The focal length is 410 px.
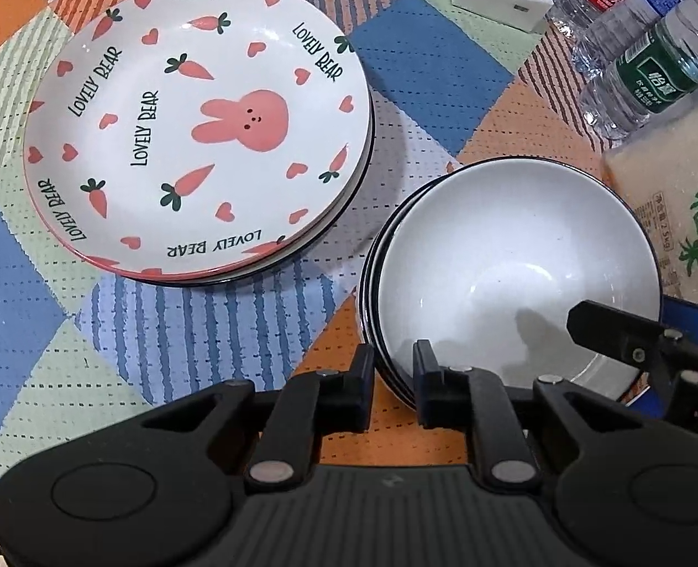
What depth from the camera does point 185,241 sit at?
0.641ft

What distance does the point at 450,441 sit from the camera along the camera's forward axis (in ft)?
0.772

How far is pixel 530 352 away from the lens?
17.7 centimetres

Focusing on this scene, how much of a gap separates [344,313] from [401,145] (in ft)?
0.400

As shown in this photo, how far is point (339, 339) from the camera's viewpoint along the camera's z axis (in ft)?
0.772

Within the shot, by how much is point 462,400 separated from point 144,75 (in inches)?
9.88

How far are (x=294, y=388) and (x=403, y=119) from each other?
0.234 m

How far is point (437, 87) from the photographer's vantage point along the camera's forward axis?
289 mm

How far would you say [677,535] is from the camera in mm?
35

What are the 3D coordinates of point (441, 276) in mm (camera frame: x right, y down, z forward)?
(42, -3, 185)

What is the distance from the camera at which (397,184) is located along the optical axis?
26.3cm

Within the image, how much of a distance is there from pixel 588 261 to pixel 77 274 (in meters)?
0.273

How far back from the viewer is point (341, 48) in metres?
0.219

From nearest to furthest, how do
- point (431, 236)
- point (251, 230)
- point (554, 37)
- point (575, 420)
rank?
point (575, 420)
point (431, 236)
point (251, 230)
point (554, 37)

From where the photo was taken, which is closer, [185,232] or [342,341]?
[185,232]

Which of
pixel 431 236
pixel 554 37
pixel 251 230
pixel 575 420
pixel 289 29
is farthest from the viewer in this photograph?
pixel 554 37

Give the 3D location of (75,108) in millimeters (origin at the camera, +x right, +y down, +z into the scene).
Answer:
(-168, -100, 191)

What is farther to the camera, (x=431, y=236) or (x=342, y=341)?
(x=342, y=341)

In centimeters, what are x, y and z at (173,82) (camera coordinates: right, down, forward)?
(-11.1, -12.1, 21.6)

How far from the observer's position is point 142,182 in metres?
0.202

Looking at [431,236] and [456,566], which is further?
[431,236]

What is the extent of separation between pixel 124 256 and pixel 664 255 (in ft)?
1.127

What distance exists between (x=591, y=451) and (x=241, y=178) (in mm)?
205
